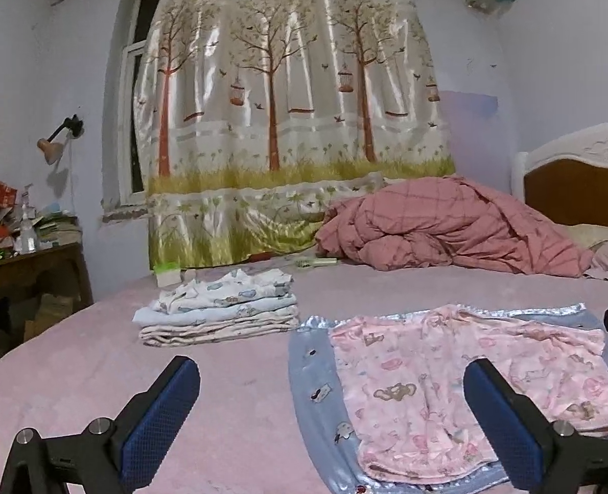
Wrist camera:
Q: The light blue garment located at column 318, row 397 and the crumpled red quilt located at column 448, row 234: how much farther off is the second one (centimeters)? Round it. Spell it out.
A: Sixty-five centimetres
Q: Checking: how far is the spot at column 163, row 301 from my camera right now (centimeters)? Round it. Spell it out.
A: Sixty centimetres
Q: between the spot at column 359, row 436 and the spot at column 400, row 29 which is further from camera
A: The spot at column 400, row 29
